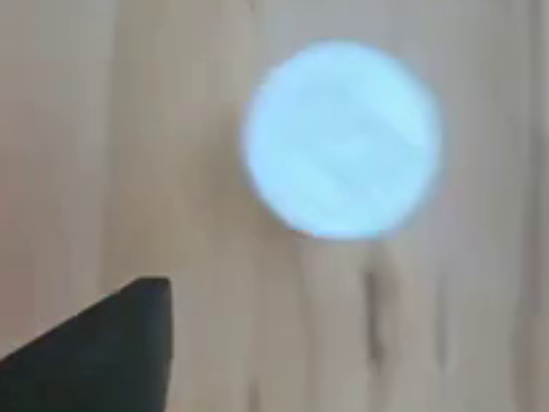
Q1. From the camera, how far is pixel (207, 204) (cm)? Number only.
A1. 25.7

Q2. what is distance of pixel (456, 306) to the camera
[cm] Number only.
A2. 26.3

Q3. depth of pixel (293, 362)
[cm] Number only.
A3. 25.9

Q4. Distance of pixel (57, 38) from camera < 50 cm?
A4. yes

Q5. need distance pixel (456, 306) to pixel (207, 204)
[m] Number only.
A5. 0.081

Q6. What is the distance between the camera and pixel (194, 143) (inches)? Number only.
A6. 10.1

